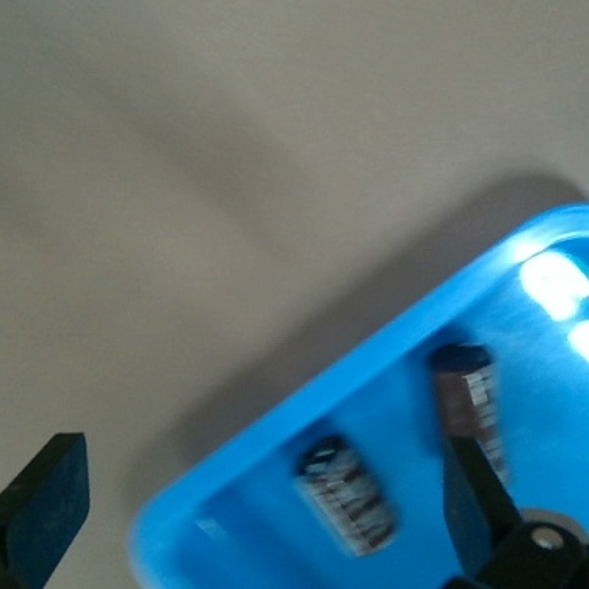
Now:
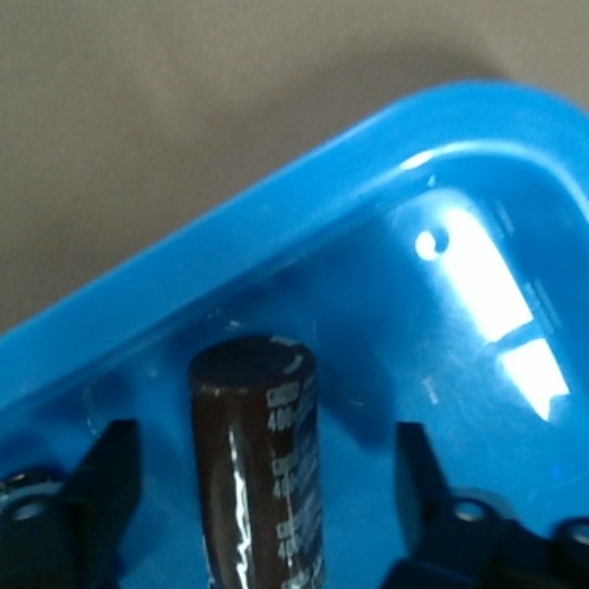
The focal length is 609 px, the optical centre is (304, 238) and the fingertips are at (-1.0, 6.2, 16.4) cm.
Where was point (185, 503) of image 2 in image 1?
[419, 448]
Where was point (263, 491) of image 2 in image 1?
[475, 425]
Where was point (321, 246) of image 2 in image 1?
[484, 292]
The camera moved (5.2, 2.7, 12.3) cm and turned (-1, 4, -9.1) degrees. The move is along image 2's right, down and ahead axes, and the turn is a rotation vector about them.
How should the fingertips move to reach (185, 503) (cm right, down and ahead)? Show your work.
Match in image 1: (419, 448)
Lens distortion: small
Without the rotation = (419, 448) rotated by (1, -4, 9.1) degrees = (342, 446)
Shift in x = 342 - 185 = 157 px
Pixels from centre = 342 - 304 = 38 px
Depth = (focal length · move right - pixels from centre · move ahead) / shift = (609 · 5.2 - 38 · 12.3) / 157 = (3166.8 - 467.4) / 157 = 2699.4 / 157 = 17.2 cm
Right of the camera = (x - centre x) · depth / focal length = (185 - 304) · 17.2 / 609 = -3.4 cm
Down from the camera = (y - centre y) · depth / focal length = (503 - 238) · 17.2 / 609 = 7.5 cm
Offset = (right, down, depth) - fingertips = (-3.4, 7.5, 17.2) - (-1.0, 6.2, 16.4) = (-2.4, 1.3, 0.8) cm
Between the fingers? maybe
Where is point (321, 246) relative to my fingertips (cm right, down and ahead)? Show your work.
Match in image 1: (484, 292)
Lens distortion: small
Without the rotation = (484, 292) rotated by (1, -4, 9.1) degrees = (429, 304)
Shift in x = 429 - 321 = 108 px
Pixels from centre = 429 - 304 = 125 px
Depth = (focal length · move right - pixels from centre · move ahead) / shift = (609 · 5.2 - 125 · 12.3) / 108 = (3166.8 - 1537.5) / 108 = 1629.3 / 108 = 15.1 cm
Right of the camera = (x - centre x) · depth / focal length = (321 - 304) · 15.1 / 609 = 0.4 cm
Down from the camera = (y - centre y) · depth / focal length = (246 - 238) · 15.1 / 609 = 0.2 cm
Offset = (right, down, depth) - fingertips = (0.4, 0.2, 15.1) - (-1.0, 6.2, 16.4) = (1.4, -6.0, -1.3) cm
Between the fingers? no
